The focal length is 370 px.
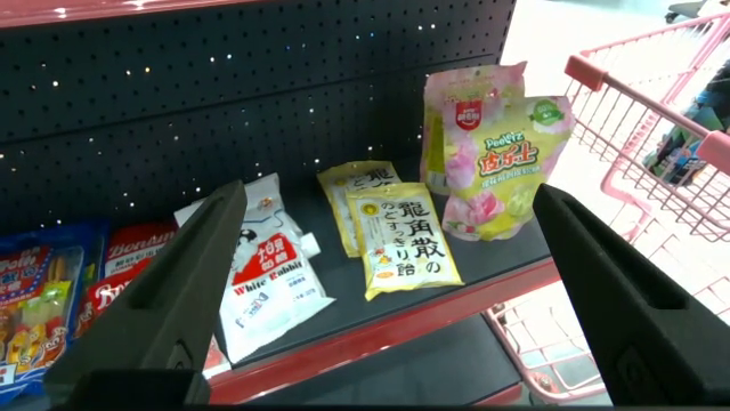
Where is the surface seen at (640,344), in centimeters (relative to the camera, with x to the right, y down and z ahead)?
(5.9, 2.8, 7.9)

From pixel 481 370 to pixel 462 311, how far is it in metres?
0.386

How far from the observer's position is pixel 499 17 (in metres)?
0.590

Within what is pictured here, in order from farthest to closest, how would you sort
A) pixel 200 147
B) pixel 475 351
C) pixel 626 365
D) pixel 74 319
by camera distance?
pixel 475 351 > pixel 200 147 > pixel 74 319 > pixel 626 365

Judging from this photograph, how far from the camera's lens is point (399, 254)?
51.0cm

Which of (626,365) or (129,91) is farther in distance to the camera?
(129,91)

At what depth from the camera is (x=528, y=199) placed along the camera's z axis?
0.529 meters

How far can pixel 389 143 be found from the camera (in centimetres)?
66.8

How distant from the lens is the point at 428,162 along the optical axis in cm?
58.5

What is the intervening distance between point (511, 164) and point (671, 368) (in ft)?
1.505

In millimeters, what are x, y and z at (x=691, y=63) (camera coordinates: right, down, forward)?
(610, -277, 690)

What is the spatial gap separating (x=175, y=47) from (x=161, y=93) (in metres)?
0.063

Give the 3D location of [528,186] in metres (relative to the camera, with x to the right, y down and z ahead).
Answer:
(0.230, -0.036, 0.518)

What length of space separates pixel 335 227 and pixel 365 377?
40.4 cm

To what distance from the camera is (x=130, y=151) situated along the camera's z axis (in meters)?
0.516

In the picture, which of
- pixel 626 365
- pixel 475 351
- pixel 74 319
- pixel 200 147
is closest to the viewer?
pixel 626 365

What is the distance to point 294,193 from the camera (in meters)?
0.623

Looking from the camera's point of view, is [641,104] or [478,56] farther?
[478,56]

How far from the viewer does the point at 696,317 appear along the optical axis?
7.7 cm

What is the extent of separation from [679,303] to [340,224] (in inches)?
19.40

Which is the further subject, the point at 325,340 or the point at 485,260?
the point at 485,260

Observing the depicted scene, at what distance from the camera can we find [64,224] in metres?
0.540

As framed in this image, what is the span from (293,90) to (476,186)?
294 mm
